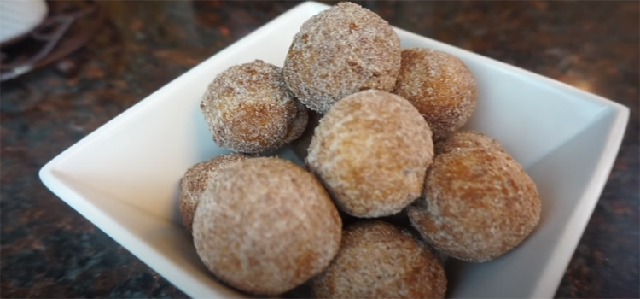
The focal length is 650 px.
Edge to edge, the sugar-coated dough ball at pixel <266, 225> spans 3.9 cm.
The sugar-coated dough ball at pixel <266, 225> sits 16.8 cm from the camera.
